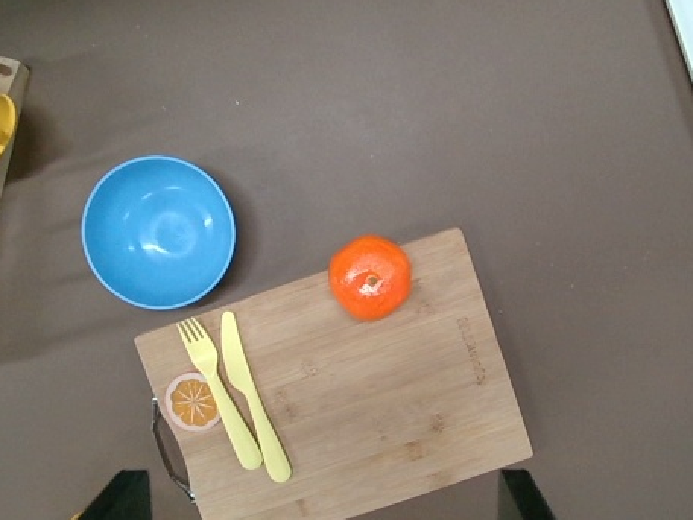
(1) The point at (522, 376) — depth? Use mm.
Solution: The depth is 575 mm.
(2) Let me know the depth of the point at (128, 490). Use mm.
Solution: Roughly 139 mm.
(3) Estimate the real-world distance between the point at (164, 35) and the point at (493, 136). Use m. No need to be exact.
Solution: Around 0.33 m.
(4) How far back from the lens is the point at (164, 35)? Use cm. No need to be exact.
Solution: Looks like 56 cm.
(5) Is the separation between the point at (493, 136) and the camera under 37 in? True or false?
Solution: true
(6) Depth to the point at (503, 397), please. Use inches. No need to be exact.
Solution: The point at (503, 397) sits about 22 in away.
